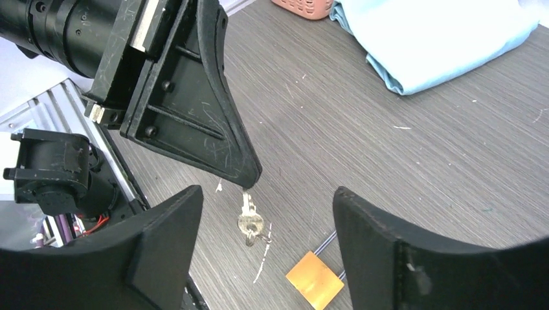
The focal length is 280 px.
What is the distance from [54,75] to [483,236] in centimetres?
77.8

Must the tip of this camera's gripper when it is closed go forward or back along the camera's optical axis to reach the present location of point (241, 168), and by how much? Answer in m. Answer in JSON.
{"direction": "forward", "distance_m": 0.029}

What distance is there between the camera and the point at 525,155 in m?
0.381

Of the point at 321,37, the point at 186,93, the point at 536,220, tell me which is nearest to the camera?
the point at 186,93

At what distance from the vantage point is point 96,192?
377 mm

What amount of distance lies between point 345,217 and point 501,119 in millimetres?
429

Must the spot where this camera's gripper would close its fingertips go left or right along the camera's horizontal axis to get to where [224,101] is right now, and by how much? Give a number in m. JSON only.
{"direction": "left", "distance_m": 0.025}

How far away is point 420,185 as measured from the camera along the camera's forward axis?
383 millimetres

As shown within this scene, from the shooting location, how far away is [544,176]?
366mm

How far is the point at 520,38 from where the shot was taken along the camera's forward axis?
448 millimetres

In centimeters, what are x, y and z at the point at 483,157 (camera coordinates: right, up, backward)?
(29.9, 0.2, -38.8)

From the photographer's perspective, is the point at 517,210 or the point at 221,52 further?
the point at 517,210

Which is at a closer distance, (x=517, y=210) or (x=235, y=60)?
(x=517, y=210)

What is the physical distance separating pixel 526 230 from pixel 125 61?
0.458 meters

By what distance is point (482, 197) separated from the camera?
36.4 cm

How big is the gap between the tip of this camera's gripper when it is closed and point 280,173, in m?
0.270

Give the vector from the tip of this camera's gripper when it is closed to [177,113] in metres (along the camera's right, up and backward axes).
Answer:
(-0.054, 0.045, -0.023)

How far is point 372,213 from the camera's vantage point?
100 millimetres

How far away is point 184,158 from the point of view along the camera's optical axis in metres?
0.173

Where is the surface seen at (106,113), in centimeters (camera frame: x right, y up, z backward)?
(-8.8, 2.4, -14.9)

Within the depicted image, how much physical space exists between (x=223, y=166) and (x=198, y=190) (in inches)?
1.55

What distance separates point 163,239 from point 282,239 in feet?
0.964

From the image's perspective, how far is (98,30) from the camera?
0.158 metres

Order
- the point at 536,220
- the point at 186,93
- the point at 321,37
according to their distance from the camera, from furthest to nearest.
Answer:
the point at 321,37 > the point at 536,220 > the point at 186,93

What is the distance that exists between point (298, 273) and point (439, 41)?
0.419 metres

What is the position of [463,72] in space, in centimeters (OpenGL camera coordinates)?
(30.8, 13.8, -44.4)

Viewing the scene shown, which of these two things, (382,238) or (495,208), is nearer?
(382,238)
